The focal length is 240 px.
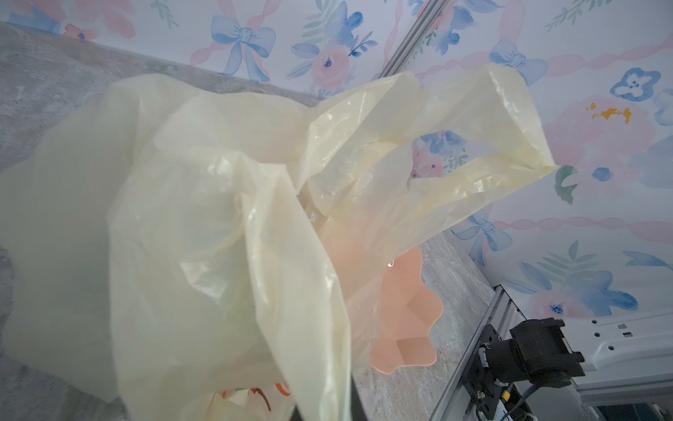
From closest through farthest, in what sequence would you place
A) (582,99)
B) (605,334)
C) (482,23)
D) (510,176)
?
(510,176) → (605,334) → (582,99) → (482,23)

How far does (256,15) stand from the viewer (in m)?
0.500

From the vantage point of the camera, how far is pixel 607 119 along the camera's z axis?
524 mm

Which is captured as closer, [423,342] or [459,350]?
[423,342]

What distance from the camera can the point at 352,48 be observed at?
692 mm

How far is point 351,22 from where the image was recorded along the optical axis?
2.059ft

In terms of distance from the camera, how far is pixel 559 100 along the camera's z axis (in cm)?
57.3

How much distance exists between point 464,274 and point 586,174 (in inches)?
13.78

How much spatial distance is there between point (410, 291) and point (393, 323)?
2.77 inches

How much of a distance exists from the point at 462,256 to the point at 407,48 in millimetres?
650

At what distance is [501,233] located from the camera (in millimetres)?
684

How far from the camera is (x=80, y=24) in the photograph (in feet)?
1.236

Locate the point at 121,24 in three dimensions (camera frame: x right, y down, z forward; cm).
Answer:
(-35.9, -30.4, 40.2)

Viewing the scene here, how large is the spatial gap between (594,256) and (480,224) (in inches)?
9.64

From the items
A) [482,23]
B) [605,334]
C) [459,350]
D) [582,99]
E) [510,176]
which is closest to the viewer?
[510,176]

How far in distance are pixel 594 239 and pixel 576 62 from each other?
0.390 metres

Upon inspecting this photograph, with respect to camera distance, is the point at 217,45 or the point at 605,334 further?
the point at 217,45

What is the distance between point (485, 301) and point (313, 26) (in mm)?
786

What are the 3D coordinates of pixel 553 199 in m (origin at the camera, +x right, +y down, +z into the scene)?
(0.564, -0.036, 0.597)

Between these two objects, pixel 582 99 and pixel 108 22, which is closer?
pixel 108 22

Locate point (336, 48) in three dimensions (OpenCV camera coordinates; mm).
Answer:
(13, -438, 663)

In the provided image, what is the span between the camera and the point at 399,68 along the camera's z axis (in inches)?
32.61

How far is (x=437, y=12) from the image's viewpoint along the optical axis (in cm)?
72.5
